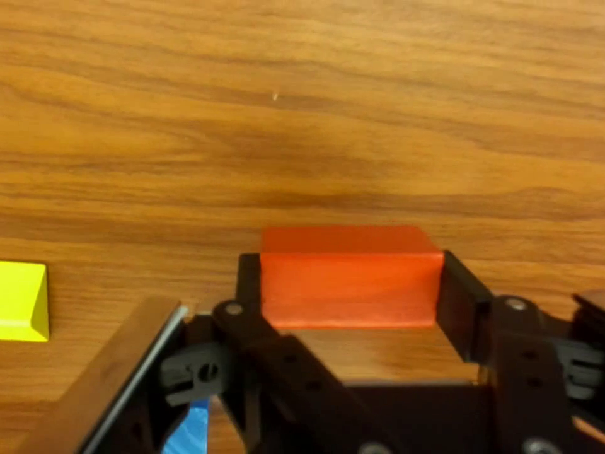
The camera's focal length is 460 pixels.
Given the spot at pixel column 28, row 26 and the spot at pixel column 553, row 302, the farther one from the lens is the spot at pixel column 553, row 302.
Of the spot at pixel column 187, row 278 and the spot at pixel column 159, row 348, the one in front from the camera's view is the spot at pixel column 159, row 348.
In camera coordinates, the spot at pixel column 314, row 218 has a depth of 210 mm.
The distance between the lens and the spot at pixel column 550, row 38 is 199 mm.
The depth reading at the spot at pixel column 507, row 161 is 213 mm.
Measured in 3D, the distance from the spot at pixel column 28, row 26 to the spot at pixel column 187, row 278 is 121 mm.
